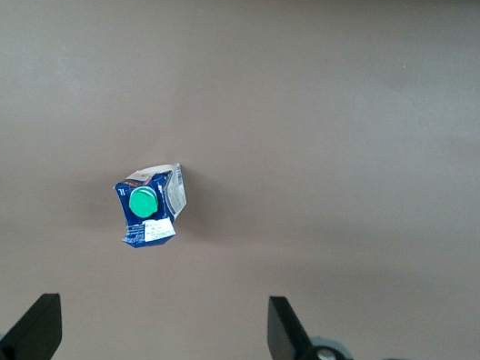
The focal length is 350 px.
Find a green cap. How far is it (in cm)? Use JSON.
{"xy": [144, 203], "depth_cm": 40.9}
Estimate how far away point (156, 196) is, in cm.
41.7
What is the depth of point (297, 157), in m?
0.571
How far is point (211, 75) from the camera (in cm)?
56.2
